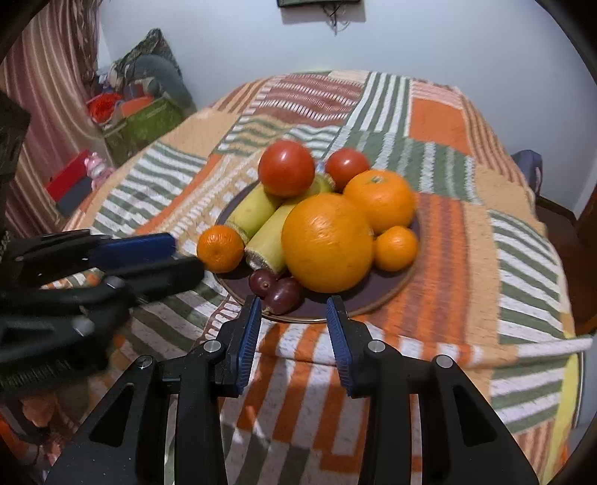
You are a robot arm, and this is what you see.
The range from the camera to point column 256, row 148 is 337 millimeters.
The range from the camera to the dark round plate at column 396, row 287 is 147 millimeters.
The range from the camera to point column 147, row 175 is 316 millimeters.
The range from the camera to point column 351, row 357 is 74 millimeters.
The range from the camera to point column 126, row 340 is 155 millimeters.
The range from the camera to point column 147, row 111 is 1043 millimeters.
